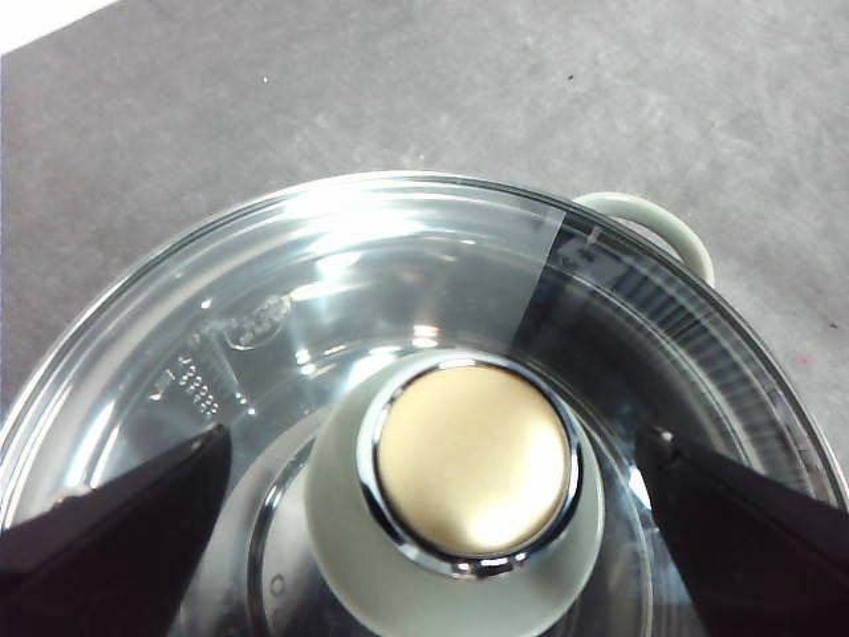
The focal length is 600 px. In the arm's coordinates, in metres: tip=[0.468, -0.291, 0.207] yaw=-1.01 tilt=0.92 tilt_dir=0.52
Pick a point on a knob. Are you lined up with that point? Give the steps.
Knob: at (471, 465)
Spot straight below the gripper: (434, 441)
Gap right in the image ≈ 0.007 m
Gap up in the image ≈ -0.008 m
Image right, in the arm's axes = (cos(yaw), sin(yaw)) = (cos(-1.01), sin(-1.01)) = (0.532, -0.847)
Image up, in the arm's axes = (-sin(yaw), cos(yaw)) = (0.847, 0.532)
Move = gap right * image right + gap up * image up = 0.007 * (0.532, -0.847) + (-0.008) * (0.847, 0.532) = (-0.003, -0.010) m
New position = tip + move = (0.468, -0.291) + (-0.003, -0.010) = (0.465, -0.301) m
Length of the move = sqrt((-0.003)^2 + (-0.010)^2) = 0.010 m
Lined up (within 0.02 m)? 0.010 < 0.02, so yes
